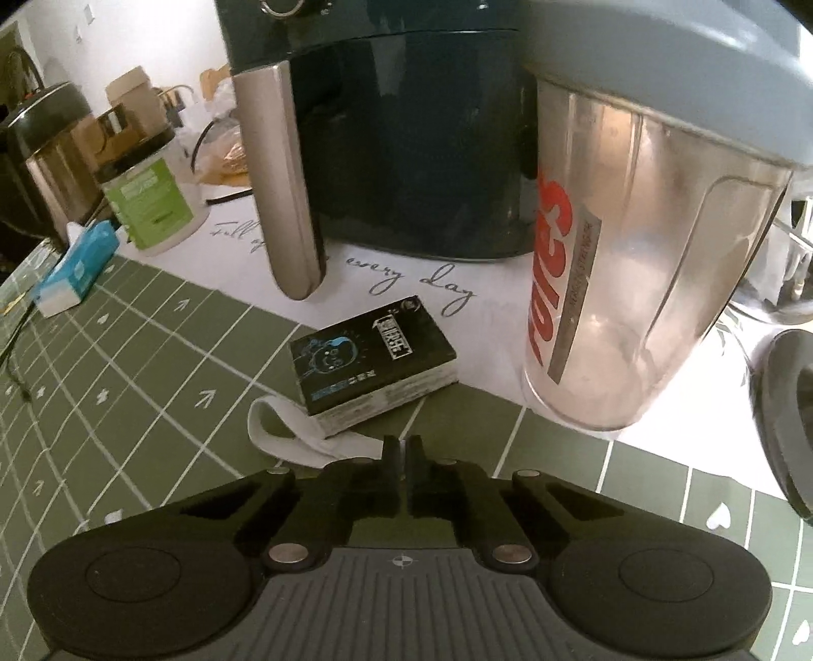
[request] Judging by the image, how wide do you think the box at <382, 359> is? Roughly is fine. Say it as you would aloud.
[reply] Forty-six millimetres.
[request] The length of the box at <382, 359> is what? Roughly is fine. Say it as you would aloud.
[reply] Sixty-six millimetres.
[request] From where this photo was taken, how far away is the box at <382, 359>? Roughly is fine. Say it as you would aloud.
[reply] One hundred sixty-one millimetres.
